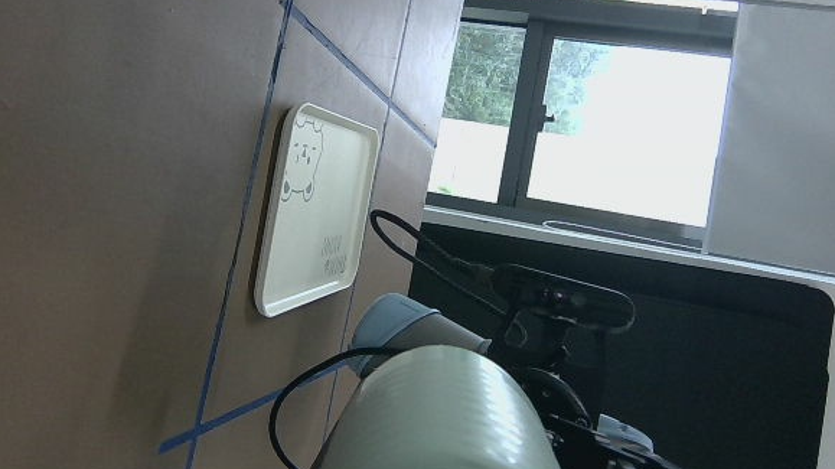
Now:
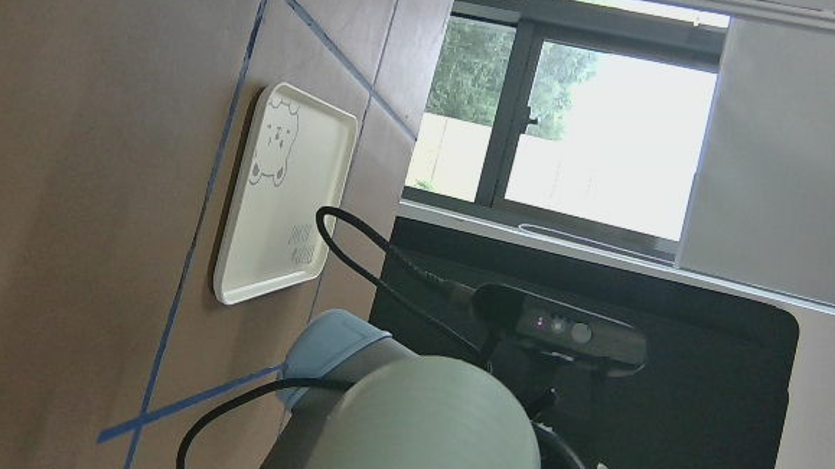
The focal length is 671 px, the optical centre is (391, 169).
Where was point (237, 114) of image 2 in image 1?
[266, 137]
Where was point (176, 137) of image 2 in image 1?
[212, 163]
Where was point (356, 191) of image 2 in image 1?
[382, 200]
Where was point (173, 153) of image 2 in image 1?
[211, 178]
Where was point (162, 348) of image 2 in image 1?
[211, 362]
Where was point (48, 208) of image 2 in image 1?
[105, 237]
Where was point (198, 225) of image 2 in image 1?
[237, 244]
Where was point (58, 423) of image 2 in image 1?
[124, 436]
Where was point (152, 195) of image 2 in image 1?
[194, 218]
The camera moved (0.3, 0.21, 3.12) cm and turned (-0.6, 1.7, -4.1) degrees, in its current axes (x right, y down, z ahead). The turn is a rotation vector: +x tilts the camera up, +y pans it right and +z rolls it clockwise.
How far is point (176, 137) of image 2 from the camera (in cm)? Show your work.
Match in image 1: (212, 163)
Lens distortion: small
Corrected for the turn = (212, 163) rotated by (0.6, -1.7, 4.1) degrees = (192, 142)
Parallax in x = 192 − 176 = 16 px
Pixels from centre = 192 − 391 = -199 px
Depth = (focal length × move right − pixels from centre × move ahead) / parallax = (671 × 0.3 − (-199) × 3.12) / 16 = (201.3 − (-620.88)) / 16 = 822.18 / 16 = 51.4 cm
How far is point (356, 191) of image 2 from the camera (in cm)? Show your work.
Match in image 1: (382, 200)
Lens distortion: small
Corrected for the turn = (382, 200) rotated by (0.6, -1.7, 4.1) degrees = (360, 192)
Parallax in x = 360 − 356 = 4 px, too small to triangulate
Depth ≈ 100.9 cm
